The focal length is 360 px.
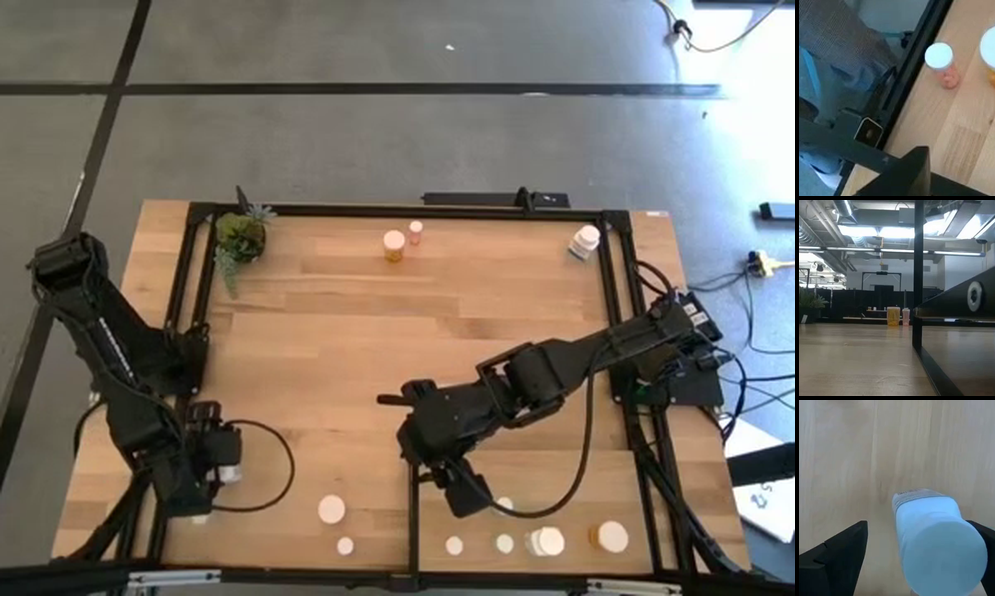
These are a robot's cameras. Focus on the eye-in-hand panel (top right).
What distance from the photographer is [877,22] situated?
57.28 inches

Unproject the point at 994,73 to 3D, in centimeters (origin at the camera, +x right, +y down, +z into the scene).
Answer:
(9.0, -2.2, 31.7)

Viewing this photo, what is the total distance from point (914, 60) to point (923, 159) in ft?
1.051

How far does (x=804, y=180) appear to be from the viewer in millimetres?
1271

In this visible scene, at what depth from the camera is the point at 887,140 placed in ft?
1.266

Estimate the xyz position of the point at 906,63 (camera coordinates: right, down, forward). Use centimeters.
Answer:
(1.3, -4.0, 40.9)

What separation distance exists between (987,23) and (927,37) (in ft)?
0.233

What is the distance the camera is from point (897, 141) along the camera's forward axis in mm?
382

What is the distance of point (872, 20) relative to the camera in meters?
1.463

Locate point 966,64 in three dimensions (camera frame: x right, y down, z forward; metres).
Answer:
(0.077, -0.038, 0.387)

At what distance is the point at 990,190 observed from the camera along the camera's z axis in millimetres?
333

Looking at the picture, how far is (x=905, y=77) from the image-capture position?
402mm

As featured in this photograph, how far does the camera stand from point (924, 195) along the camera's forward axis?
0.089 meters

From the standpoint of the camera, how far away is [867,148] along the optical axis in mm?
194
